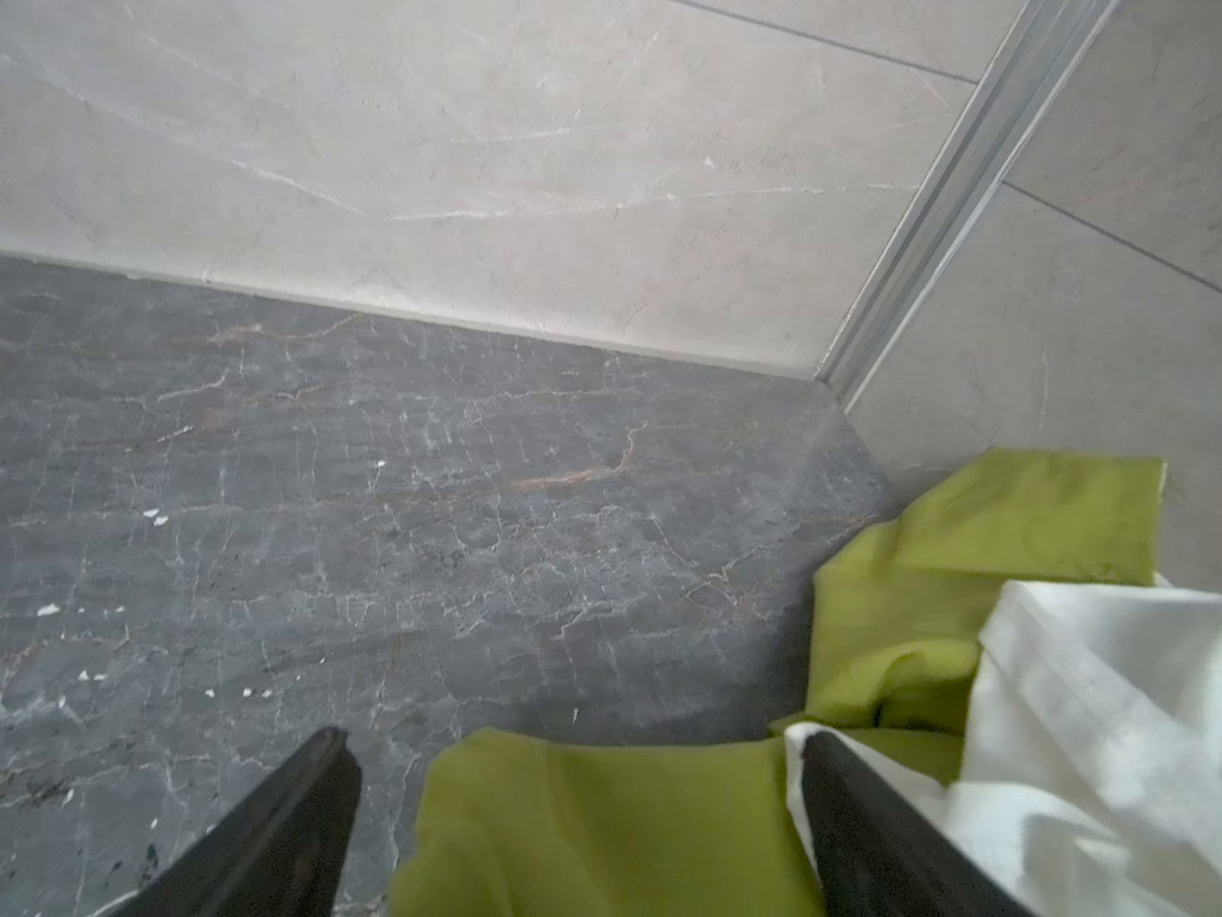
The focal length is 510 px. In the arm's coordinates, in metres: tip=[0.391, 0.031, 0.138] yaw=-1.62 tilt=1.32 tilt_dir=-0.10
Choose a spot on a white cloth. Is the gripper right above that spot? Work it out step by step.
White cloth: at (1147, 791)
Where the gripper would land: (496, 911)
Gap right in the picture ≈ 0.156 m
Gap up in the picture ≈ 0.009 m
Picture right, in the arm's axes = (cos(yaw), sin(yaw)) = (cos(-1.62), sin(-1.62)) = (-0.049, -0.999)
Picture up, in the arm's axes = (-sin(yaw), cos(yaw)) = (0.999, -0.049)
Move = gap right × picture right + gap up × picture up = 0.156 × (-0.049, -0.999) + 0.009 × (0.999, -0.049) = (0.001, -0.156) m
Goal = tip + move = (0.391, 0.031) + (0.001, -0.156) = (0.392, -0.125) m
Length of the move = √(0.001² + (-0.156)²) = 0.156 m
Lined up (within 0.02 m)? 0.156 ≥ 0.02, so no
